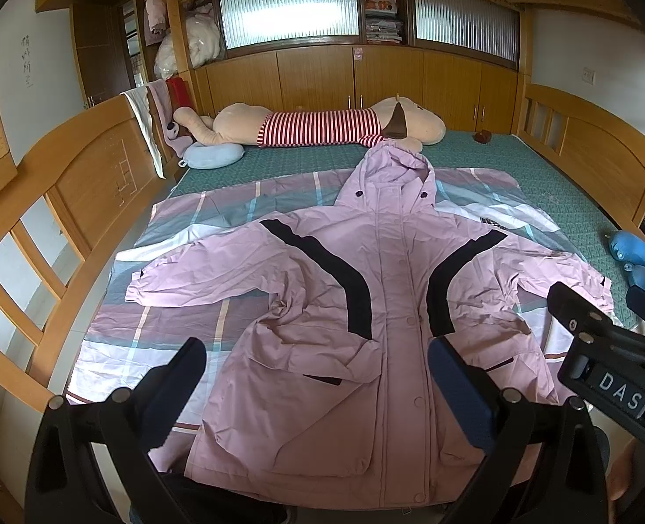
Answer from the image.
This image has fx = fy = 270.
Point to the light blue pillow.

(214, 155)

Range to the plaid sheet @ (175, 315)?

Approx. 51.3cm

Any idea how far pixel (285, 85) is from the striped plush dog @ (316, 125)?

Approx. 37.5cm

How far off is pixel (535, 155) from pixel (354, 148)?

Approx. 107.6cm

